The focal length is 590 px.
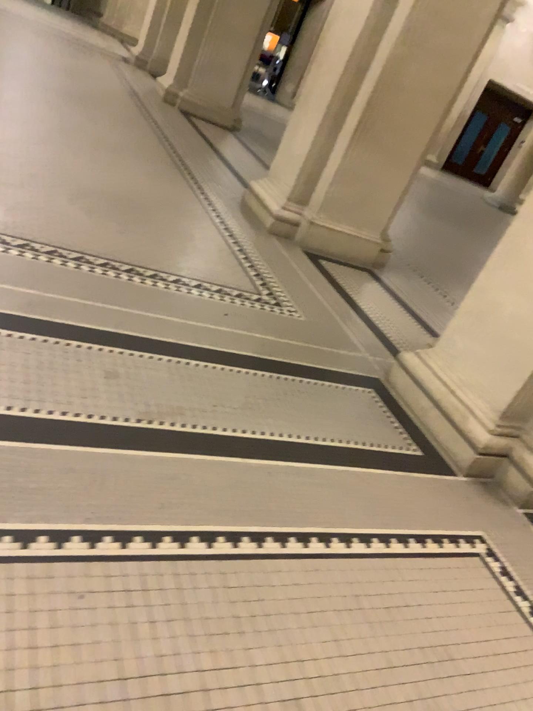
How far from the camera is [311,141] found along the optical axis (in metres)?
4.47

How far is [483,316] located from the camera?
269cm

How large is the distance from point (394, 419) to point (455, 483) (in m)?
0.42

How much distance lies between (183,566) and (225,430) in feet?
2.19

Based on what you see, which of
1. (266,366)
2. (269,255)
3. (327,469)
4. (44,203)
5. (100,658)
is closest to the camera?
(100,658)

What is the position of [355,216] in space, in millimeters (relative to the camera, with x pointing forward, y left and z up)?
(4695, -712, 1042)

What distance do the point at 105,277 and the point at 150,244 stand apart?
0.67 meters

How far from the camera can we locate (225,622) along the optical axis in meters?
1.47

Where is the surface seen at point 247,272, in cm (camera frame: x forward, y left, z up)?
(369, 12, 47)

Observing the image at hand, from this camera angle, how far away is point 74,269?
2.77m

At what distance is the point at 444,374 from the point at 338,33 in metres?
2.77

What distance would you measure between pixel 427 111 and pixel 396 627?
3910mm

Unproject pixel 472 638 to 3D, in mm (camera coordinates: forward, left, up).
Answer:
(1758, -613, -865)

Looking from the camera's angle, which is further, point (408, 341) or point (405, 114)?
point (405, 114)

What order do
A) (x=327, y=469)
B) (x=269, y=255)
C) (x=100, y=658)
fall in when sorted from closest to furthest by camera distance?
(x=100, y=658)
(x=327, y=469)
(x=269, y=255)

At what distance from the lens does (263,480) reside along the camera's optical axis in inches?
79.3

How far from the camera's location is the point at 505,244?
2.59m

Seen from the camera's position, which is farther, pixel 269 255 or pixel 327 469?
pixel 269 255

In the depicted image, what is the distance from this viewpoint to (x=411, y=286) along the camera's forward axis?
4.99 metres

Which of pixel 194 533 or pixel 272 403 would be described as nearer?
pixel 194 533

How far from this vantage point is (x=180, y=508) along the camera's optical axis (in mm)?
1748

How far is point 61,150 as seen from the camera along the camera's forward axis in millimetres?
4262

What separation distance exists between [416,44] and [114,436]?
11.7 feet
